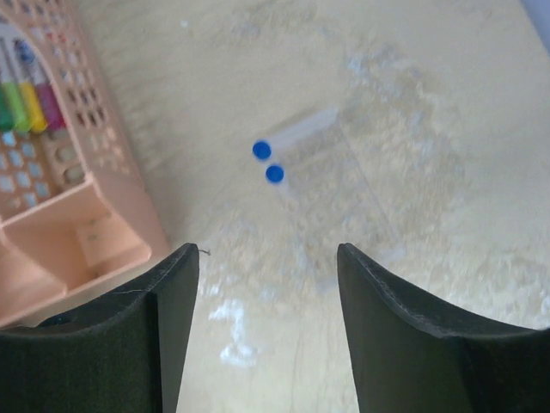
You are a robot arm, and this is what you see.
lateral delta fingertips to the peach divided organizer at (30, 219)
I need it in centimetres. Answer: Left 18.0 centimetres.
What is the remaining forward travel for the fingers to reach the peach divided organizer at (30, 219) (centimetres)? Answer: Approximately 8.8 centimetres.
